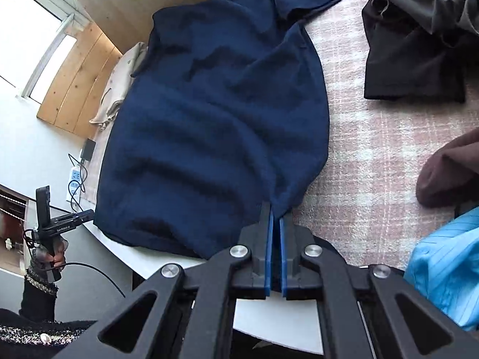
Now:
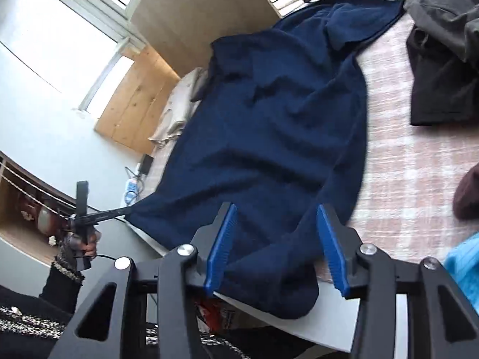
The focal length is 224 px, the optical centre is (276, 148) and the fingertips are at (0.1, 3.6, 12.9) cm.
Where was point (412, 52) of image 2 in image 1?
[369, 22]
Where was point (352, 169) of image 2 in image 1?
[298, 147]
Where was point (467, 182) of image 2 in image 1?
[434, 166]
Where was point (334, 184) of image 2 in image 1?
[278, 163]
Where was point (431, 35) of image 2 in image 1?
[393, 3]
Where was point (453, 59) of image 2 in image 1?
[417, 30]
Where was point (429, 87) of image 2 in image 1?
[388, 59]
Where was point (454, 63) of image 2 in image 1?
[418, 34]
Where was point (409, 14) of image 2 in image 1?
out of view
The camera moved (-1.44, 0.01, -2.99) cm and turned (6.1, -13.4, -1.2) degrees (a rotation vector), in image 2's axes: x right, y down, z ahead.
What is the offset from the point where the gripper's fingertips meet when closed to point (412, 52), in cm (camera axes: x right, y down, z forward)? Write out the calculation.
Same point in image 1: (369, 22)
Lens distortion: too large to triangulate
Estimated depth ≈ 22.3 cm
Right of the camera ≈ 17.0 cm
Down from the camera ≈ -12.0 cm
Offset = (right, down, depth) − fingertips = (17.0, -12.0, 22.3) − (0.1, 3.6, 12.9) = (16.9, -15.6, 9.4) cm
Would closing now pinch that exact spot? no
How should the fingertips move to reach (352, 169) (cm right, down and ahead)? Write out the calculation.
Same point in image 1: (298, 147)
Lens distortion: small
Without the rotation = (298, 147) rotated by (-6.1, 13.4, 1.2) degrees = (353, 173)
Shift in y = 173 − 169 = 4 px, too small to triangulate
Estimated depth ≈ 21.7 cm
Right of the camera ≈ 7.7 cm
Down from the camera ≈ 2.2 cm
Offset = (right, down, depth) − fingertips = (7.7, 2.2, 21.7) − (0.1, 3.6, 12.9) = (7.6, -1.4, 8.8) cm
Would closing now pinch that exact spot? no
